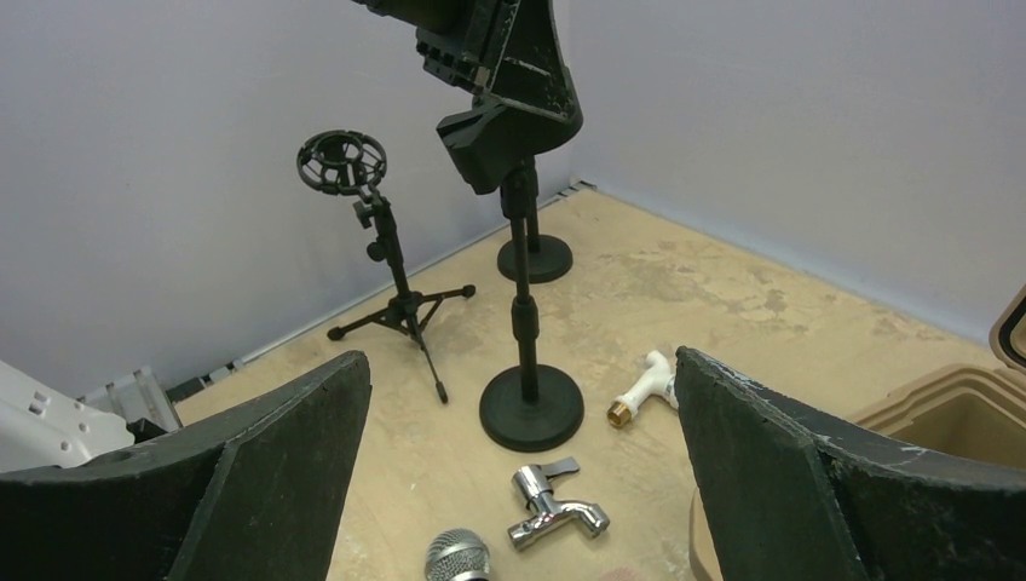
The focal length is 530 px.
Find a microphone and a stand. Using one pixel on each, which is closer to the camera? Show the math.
Microphone: at (457, 551), depth ≈ 39.5 cm
Stand: at (532, 402), depth ≈ 54.5 cm
Depths: 39.5 < 54.5
Closer to the camera: microphone
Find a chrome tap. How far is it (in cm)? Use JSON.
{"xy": [553, 511], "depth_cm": 44.5}
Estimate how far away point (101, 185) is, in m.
0.526
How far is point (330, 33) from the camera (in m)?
0.613
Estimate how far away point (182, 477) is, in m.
0.072
